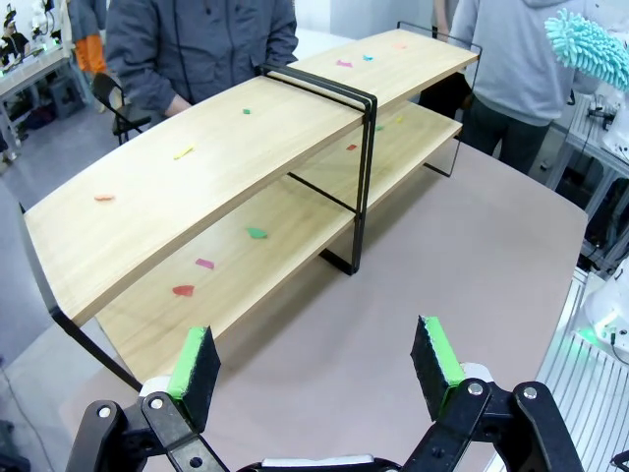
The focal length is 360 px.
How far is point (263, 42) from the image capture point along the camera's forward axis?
81.6 centimetres

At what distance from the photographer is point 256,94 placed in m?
0.46

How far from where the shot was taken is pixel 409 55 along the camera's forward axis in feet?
1.90

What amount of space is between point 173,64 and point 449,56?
60.4 cm

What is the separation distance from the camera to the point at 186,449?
73mm

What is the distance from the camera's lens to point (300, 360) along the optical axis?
1.859ft

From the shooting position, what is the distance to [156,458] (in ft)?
1.47

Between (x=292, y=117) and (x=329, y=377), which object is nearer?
(x=292, y=117)

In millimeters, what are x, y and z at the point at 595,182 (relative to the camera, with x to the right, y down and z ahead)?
(1741, -365, 1702)

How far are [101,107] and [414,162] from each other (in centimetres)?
348.9

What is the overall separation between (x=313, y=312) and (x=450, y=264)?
0.30 m

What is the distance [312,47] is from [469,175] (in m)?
1.11

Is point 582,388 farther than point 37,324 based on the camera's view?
No

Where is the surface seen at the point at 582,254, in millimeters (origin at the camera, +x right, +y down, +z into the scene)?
(1537, 74, 1638)

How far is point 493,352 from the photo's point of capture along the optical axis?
1.835ft

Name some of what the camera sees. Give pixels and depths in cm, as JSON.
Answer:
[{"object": "shelves", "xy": [247, 147], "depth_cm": 37.5}]

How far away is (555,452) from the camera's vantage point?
0.206ft

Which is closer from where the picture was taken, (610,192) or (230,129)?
(230,129)
